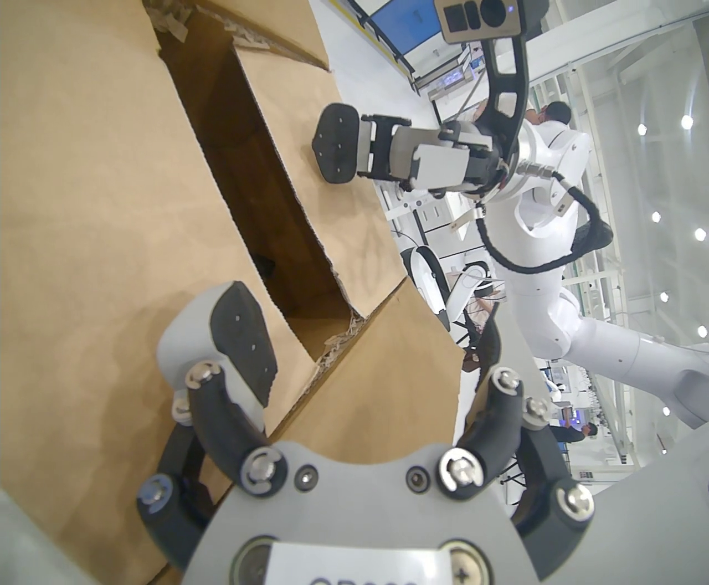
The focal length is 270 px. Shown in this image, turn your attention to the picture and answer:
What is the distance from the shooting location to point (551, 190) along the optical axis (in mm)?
260

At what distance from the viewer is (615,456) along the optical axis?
4.577 meters

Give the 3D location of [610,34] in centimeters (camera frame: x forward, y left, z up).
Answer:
(386.4, -437.2, 453.5)

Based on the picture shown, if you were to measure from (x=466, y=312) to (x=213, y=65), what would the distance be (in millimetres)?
2420

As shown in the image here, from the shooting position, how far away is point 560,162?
0.786ft

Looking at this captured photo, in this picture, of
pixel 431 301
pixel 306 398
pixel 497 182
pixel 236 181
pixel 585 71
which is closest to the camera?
pixel 306 398

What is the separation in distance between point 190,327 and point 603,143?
27.406ft

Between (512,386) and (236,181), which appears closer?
(512,386)

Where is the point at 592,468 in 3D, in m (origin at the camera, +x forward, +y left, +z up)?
(4.735, -4.491, -3.429)

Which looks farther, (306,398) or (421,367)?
(421,367)

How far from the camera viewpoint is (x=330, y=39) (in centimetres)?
224.3

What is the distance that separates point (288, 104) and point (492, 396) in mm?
241

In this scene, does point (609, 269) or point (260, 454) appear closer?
point (260, 454)

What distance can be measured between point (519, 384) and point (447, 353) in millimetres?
226

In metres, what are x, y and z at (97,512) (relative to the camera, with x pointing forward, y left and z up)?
(0.070, 0.079, -0.065)

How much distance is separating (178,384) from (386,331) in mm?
171

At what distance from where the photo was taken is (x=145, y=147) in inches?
4.05

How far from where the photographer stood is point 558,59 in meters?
4.429

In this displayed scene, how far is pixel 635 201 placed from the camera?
202.08 inches

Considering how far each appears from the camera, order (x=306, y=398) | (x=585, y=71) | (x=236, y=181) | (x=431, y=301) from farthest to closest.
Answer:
(x=585, y=71) → (x=431, y=301) → (x=236, y=181) → (x=306, y=398)

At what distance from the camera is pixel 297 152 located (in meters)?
0.204

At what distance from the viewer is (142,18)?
106mm

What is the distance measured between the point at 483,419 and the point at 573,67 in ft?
24.238
